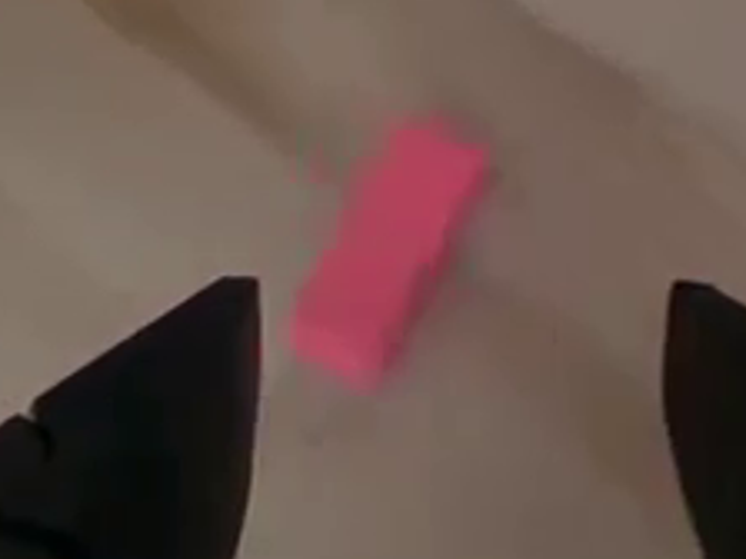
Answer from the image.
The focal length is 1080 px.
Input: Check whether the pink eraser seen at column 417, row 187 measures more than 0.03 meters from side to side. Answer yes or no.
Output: no
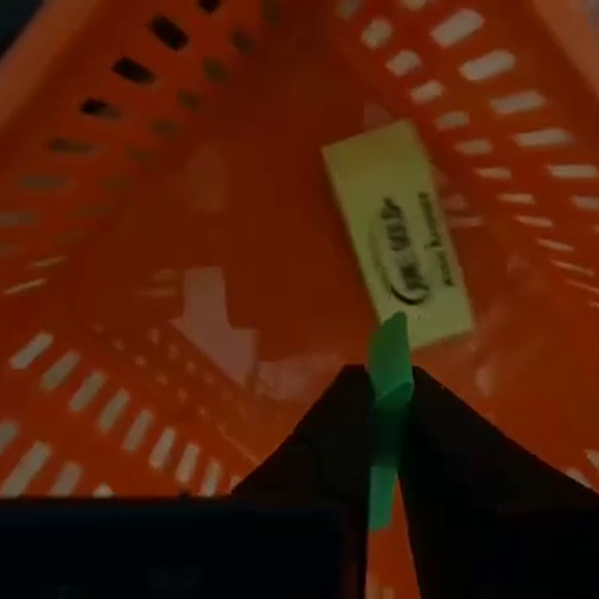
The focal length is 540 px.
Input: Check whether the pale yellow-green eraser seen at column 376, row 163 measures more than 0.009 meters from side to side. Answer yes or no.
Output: yes
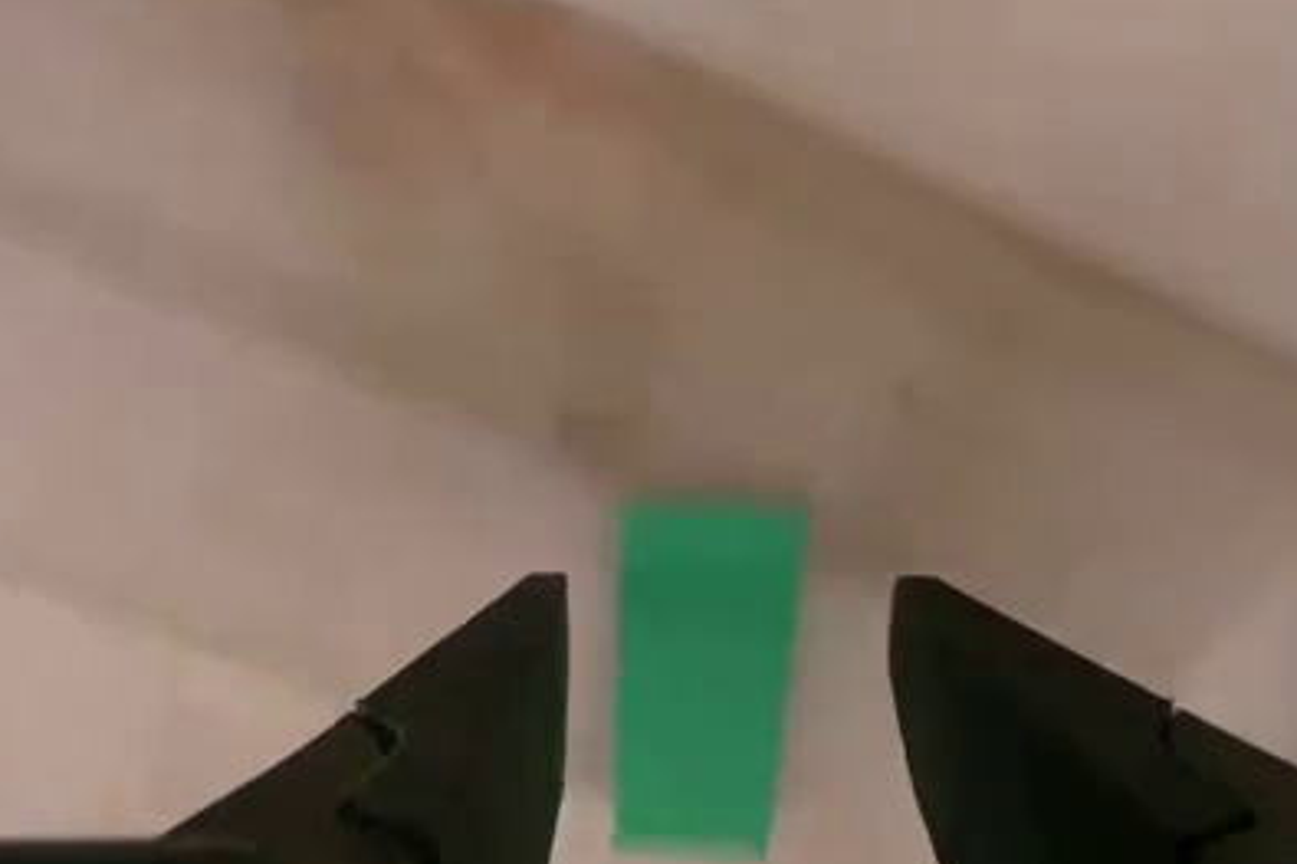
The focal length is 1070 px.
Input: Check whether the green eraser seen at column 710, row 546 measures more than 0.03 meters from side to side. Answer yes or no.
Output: no
